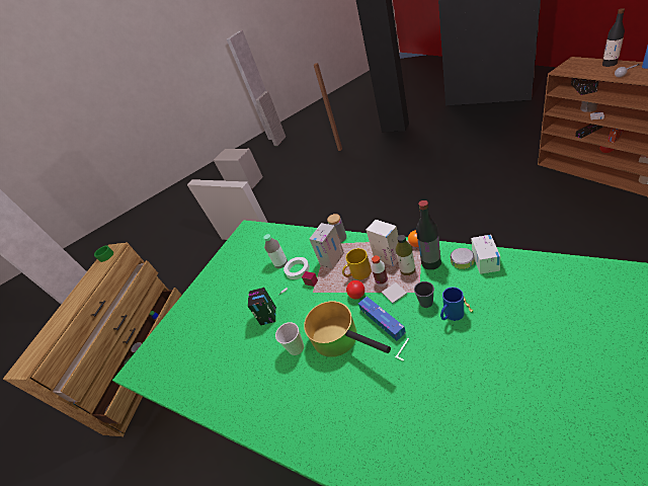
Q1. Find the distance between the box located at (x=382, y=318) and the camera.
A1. About 1.30 metres

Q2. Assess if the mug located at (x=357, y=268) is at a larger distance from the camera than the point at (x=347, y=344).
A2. Yep

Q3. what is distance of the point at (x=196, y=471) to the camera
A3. About 1.93 metres

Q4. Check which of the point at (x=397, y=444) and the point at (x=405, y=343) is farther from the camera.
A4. The point at (x=405, y=343)

